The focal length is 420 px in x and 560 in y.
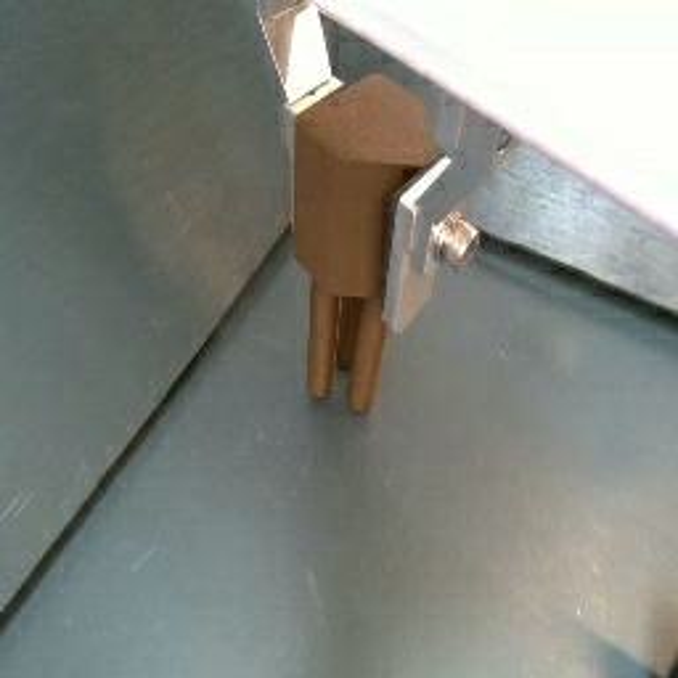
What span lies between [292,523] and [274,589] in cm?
2.0

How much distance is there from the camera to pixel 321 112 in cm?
13.0

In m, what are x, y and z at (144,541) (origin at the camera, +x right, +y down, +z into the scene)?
(-0.075, 0.060, 0.165)

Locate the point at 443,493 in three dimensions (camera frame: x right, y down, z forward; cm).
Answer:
(4.8, 4.9, 17.6)

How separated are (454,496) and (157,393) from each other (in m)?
0.135

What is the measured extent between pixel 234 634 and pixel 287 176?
0.599 feet

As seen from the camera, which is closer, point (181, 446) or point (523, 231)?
point (181, 446)

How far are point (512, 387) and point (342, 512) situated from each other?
3.79 inches

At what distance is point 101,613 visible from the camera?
0.499 feet

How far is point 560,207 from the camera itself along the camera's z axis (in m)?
0.228

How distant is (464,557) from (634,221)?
16.4cm

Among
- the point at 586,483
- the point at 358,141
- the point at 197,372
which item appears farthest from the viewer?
the point at 197,372

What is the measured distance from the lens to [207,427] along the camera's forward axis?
0.624 ft

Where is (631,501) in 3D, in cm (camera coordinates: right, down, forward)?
(12.8, 5.1, 17.5)

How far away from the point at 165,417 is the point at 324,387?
7.5cm

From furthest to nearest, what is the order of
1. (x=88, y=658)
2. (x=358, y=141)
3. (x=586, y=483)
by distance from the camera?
(x=586, y=483), (x=88, y=658), (x=358, y=141)

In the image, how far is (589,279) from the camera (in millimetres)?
231

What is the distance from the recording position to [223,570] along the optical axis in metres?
0.160

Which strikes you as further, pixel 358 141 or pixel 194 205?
pixel 194 205

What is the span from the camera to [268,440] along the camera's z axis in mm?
187

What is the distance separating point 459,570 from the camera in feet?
0.528

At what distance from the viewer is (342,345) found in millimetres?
198

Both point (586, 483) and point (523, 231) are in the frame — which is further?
point (523, 231)
